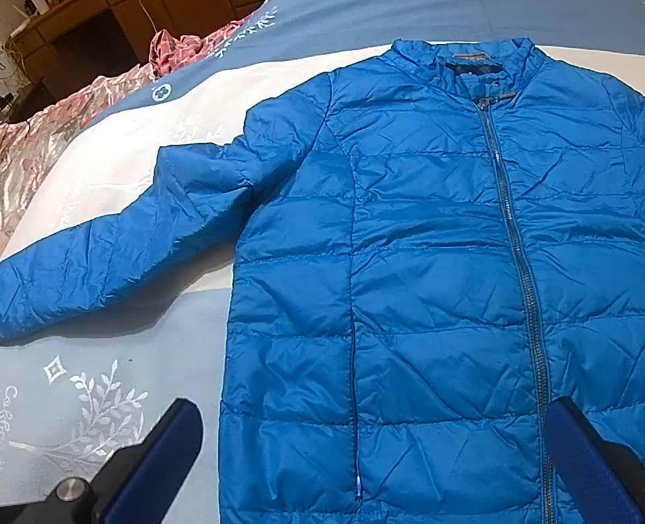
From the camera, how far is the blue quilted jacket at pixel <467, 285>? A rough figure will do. 0.27 meters
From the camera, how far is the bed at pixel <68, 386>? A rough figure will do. 0.36 meters
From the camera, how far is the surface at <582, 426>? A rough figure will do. 0.08 meters
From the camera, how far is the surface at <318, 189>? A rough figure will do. 0.35 meters
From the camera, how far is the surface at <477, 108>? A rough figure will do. 0.38 meters
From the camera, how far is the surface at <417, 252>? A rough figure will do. 0.29 meters
